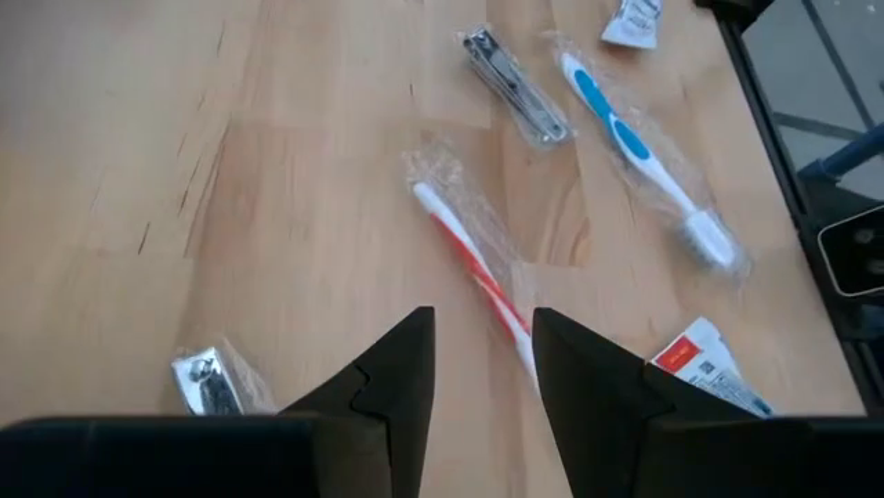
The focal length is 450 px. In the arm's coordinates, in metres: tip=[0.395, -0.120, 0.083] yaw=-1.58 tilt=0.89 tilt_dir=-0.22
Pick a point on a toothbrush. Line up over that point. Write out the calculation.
Toothbrush: pixel (710, 240)
Spot straight below the gripper: (418, 402)
Gap right in the image ≈ 0.148 m
Gap up in the image ≈ 0.085 m
Image right, in the arm's axes = (cos(yaw), sin(yaw)) = (cos(-1.58), sin(-1.58)) = (-0.009, -1.000)
Image up, in the arm's axes = (-sin(yaw), cos(yaw)) = (1.000, -0.009)
Move = gap right · image right + gap up · image up = 0.148 · (-0.009, -1.000) + 0.085 · (1.000, -0.009) = (0.084, -0.149) m
New position = tip + move = (0.395, -0.120) + (0.084, -0.149) = (0.479, -0.269) m
Length of the move = √(0.084² + (-0.149)²) = 0.171 m
Lined up to begin with (within 0.02 m)? 0.171 ≥ 0.02, so no
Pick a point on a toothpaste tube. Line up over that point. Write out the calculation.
Toothpaste tube: pixel (630, 32)
Spot straight below the gripper: (418, 402)
Gap right in the image ≈ 0.133 m
Gap up in the image ≈ 0.245 m
Image right, in the arm's axes = (cos(yaw), sin(yaw)) = (cos(-1.58), sin(-1.58)) = (-0.009, -1.000)
Image up, in the arm's axes = (-sin(yaw), cos(yaw)) = (1.000, -0.009)
Move = gap right · image right + gap up · image up = 0.133 · (-0.009, -1.000) + 0.245 · (1.000, -0.009) = (0.244, -0.135) m
New position = tip + move = (0.395, -0.120) + (0.244, -0.135) = (0.639, -0.255) m
Length of the move = √(0.244² + (-0.135)²) = 0.279 m
Lined up to begin with (within 0.02 m)? 0.279 ≥ 0.02, so no
